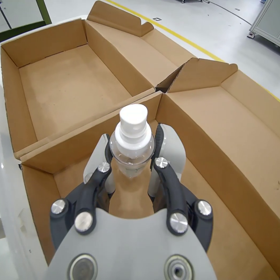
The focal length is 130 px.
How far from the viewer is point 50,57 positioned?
12.65 inches

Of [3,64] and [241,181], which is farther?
[3,64]

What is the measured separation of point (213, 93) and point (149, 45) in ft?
0.947

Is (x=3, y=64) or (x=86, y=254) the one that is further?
(x=3, y=64)

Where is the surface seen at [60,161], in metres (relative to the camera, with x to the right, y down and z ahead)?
(-0.117, 0.031, 0.181)

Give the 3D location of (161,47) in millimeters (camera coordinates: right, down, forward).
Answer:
(69, -298, 388)

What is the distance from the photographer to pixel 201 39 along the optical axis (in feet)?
5.267

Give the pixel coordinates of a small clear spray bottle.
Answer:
(133, 138)

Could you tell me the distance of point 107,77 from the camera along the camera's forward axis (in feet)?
0.969

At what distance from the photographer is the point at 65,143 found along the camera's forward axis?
0.158 metres

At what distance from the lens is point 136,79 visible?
0.228 meters

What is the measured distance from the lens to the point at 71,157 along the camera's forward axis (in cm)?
18.9

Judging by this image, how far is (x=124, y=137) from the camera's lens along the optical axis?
0.087 metres

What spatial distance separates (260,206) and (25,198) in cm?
25.6

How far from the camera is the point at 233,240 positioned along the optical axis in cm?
17.1

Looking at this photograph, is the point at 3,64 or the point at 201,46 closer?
the point at 3,64

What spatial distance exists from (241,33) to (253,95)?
2583 millimetres

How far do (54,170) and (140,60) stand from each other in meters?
0.249
